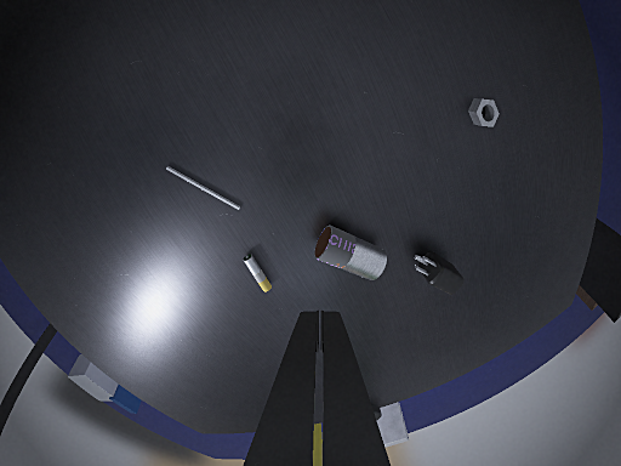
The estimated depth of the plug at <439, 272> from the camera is 231 mm.
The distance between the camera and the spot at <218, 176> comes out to 212 mm.
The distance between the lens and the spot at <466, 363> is 406 mm.
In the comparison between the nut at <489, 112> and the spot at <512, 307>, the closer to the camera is the nut at <489, 112>.
